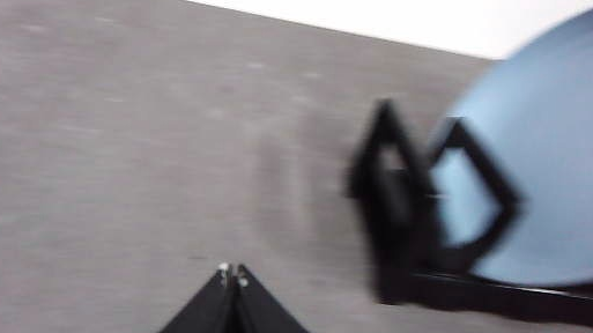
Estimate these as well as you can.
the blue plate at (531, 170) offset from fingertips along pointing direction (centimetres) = 21.6
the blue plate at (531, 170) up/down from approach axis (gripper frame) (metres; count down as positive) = +0.048
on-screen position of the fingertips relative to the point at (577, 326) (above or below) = above
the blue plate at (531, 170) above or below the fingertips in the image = above
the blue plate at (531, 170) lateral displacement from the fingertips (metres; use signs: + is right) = +0.199
